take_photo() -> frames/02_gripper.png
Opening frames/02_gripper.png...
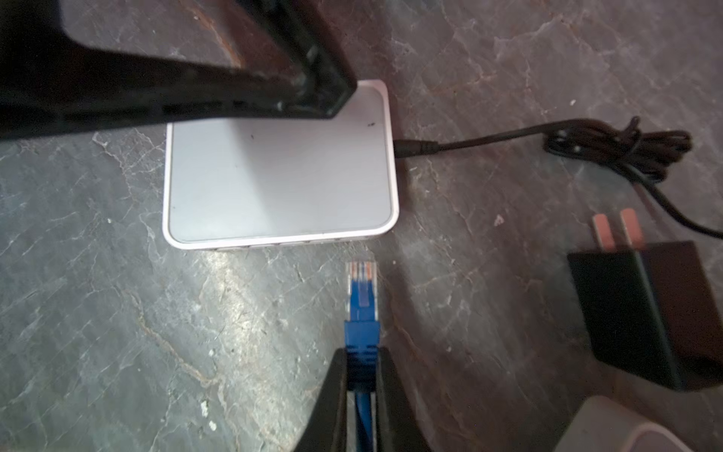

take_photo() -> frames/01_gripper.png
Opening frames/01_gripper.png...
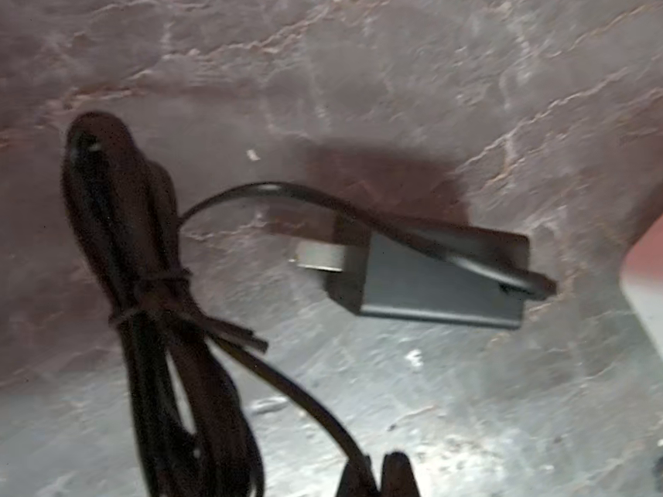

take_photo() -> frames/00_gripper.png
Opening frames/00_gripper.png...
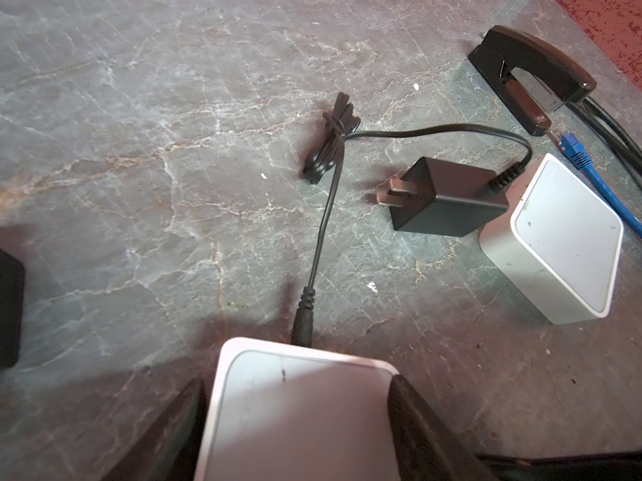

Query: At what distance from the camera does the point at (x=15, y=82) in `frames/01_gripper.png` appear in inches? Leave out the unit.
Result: 5.5
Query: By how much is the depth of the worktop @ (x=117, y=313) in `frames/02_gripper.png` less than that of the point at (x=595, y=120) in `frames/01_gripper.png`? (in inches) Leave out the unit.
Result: 2.4
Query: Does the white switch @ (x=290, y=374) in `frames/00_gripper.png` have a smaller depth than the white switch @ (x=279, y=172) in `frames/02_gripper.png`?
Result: yes
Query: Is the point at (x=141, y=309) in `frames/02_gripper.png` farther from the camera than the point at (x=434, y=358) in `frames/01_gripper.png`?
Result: no
